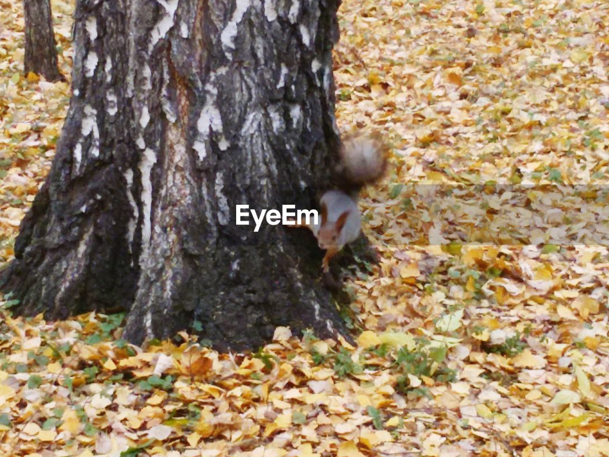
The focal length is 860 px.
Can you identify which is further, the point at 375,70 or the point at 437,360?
the point at 375,70

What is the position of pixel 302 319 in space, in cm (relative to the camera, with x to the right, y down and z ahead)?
(-1, 36, 347)

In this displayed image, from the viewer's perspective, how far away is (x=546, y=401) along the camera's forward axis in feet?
10.6

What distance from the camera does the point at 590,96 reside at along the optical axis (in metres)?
6.19

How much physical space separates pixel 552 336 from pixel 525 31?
14.3 feet

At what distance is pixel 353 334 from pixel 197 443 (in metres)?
0.92

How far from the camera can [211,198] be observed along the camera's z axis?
11.0 ft

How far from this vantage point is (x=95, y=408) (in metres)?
3.08

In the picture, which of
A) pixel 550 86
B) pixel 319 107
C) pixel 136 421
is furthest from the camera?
pixel 550 86

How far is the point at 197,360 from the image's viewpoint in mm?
3220

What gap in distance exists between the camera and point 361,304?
12.6 feet

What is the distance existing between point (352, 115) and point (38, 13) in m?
2.55

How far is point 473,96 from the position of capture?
6.37 metres

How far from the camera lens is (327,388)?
3206 millimetres

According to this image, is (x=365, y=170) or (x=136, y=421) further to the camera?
(x=365, y=170)

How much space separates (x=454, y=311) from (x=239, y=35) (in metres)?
1.50

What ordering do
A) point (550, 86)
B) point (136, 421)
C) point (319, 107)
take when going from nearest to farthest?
point (136, 421), point (319, 107), point (550, 86)

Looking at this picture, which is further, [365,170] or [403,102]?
[403,102]

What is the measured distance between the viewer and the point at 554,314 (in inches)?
150

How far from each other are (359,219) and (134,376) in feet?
3.79

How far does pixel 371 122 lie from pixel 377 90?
0.57 meters

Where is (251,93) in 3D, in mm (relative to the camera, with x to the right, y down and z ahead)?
(-205, -522, 3332)

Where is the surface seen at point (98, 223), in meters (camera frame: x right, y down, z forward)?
(-0.85, -0.02, 3.58)
